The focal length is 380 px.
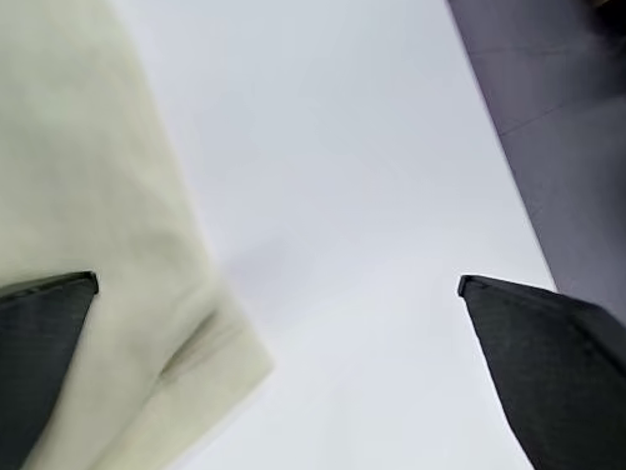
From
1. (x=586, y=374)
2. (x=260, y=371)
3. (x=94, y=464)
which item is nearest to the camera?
(x=586, y=374)

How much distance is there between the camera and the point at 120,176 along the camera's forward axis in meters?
0.115

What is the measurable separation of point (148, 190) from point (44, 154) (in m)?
0.029

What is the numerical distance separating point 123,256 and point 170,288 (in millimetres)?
17

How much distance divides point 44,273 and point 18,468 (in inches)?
1.88

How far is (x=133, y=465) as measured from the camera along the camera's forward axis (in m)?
0.099

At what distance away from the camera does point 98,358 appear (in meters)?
0.095

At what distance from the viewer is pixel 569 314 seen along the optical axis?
0.221 feet

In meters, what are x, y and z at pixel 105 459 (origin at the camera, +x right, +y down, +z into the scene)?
(-0.055, 0.060, 0.094)

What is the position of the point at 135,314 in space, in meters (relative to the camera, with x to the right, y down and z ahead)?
(-0.051, 0.023, 0.105)

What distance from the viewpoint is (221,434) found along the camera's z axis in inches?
4.79

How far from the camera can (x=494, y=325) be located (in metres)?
0.088

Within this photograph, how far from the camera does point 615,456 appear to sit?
0.182 ft

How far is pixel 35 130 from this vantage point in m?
0.104

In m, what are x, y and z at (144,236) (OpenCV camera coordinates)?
(-0.052, 0.001, 0.114)

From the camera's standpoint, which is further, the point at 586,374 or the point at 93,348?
the point at 93,348

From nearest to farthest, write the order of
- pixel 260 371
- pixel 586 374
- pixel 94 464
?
pixel 586 374, pixel 94 464, pixel 260 371

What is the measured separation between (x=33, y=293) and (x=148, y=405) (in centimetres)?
5.2

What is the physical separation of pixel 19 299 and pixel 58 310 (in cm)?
1.3

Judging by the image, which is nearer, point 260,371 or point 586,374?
point 586,374

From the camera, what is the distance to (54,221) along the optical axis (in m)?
0.100

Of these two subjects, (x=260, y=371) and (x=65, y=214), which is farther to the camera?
(x=260, y=371)

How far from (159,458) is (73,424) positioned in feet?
0.096
